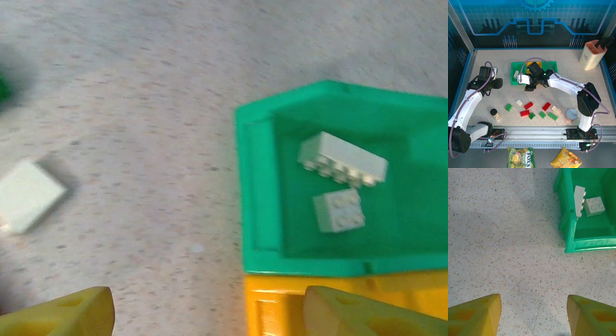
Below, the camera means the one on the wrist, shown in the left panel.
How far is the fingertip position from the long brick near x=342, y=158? 0.192 m.
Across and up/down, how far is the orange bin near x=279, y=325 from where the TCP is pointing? Right by 0.047 m, then down by 0.091 m.
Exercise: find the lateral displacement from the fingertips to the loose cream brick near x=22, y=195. Left by 0.115 m.
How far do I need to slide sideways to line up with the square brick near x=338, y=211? Right by 0.108 m.
